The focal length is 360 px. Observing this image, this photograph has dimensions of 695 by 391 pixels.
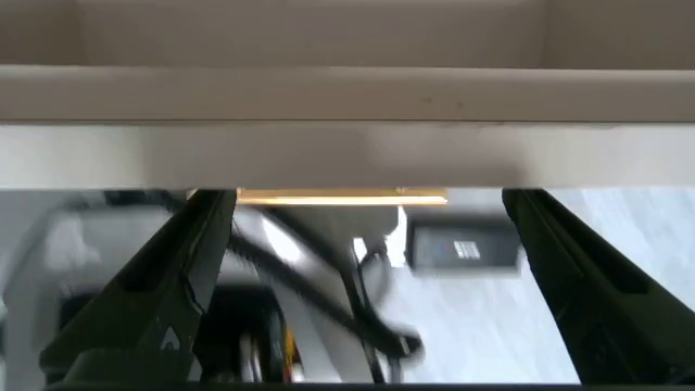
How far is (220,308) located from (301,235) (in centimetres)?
14.7

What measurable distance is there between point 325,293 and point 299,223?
92 mm

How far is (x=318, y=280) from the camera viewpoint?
42.9 cm

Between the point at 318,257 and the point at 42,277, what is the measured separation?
1.071ft

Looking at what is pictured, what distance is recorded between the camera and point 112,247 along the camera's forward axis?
40.8 centimetres

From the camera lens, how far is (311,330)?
1.458 feet

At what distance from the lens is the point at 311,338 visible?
44.8cm

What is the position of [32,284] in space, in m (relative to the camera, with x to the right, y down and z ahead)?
(-0.369, 0.106, 0.415)

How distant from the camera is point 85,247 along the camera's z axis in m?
0.408

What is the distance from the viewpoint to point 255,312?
1.481 ft

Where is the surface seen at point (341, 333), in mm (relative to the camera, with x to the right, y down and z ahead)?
(-4, 177, 447)

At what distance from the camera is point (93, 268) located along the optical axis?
16.37 inches

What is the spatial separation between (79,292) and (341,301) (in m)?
0.318

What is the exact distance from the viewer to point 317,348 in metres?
0.454

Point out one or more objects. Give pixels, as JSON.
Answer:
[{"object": "gold handle", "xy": [342, 198]}]
